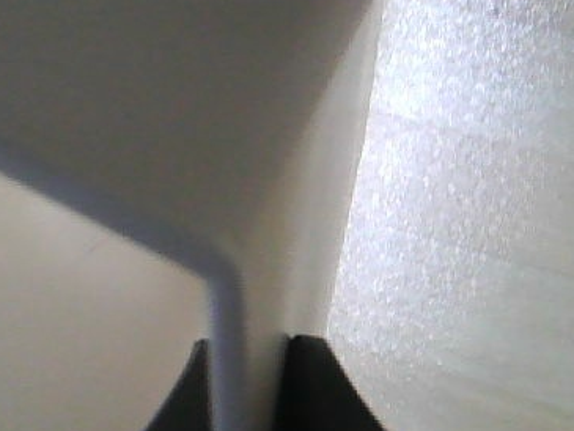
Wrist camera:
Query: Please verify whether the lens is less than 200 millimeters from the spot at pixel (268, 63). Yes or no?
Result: yes
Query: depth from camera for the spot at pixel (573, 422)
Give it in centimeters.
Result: That's 72.6 centimeters.
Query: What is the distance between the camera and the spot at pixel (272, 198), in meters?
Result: Roughly 0.076 meters.
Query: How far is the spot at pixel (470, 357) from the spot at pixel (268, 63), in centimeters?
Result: Best guess: 66.6 centimeters.
